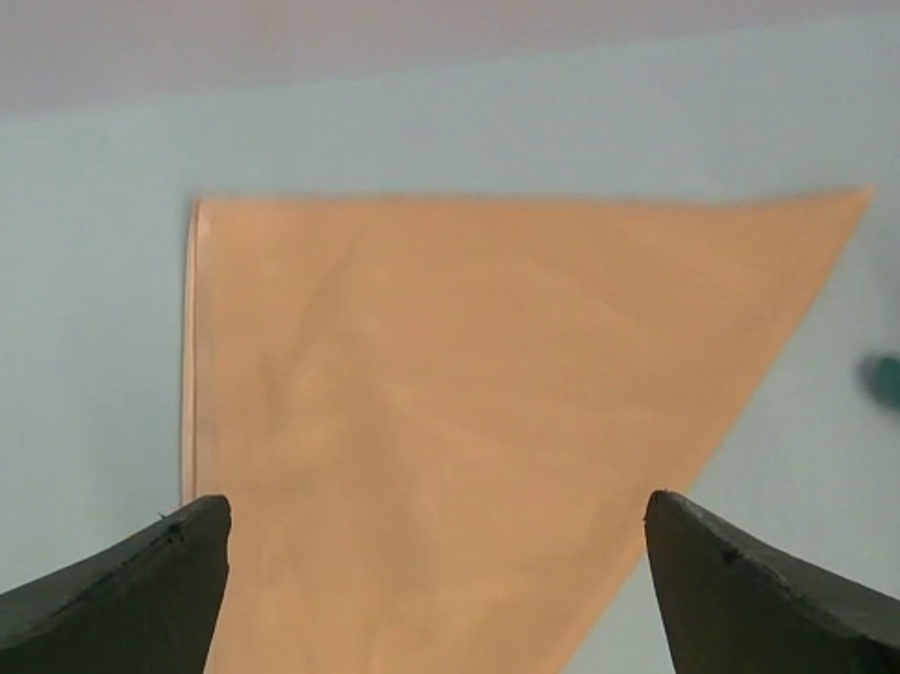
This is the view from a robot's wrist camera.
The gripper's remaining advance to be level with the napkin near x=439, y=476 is 16.1 cm.
